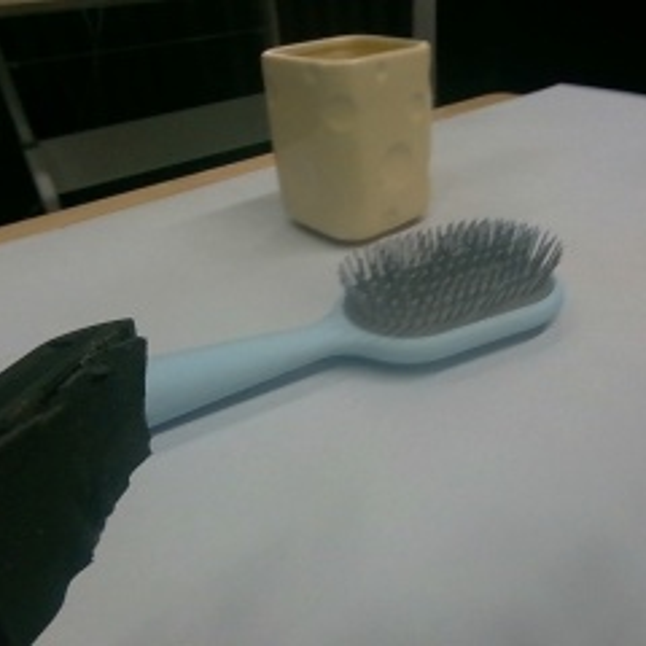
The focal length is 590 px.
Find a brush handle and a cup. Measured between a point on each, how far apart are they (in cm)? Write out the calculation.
Brush handle: at (200, 375), depth ≈ 23.9 cm
Cup: at (345, 82), depth ≈ 31.7 cm
Gap across the image ≈ 16.2 cm
Depth gap = 31.7 - 23.9 = 7.8 cm
Straight-line distance = √(gap across the image² + depth gap²) = √(16.2² + 7.8²) = 18.0 cm
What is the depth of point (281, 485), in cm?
21.4
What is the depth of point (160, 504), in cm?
20.9
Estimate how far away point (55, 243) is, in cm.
40.8
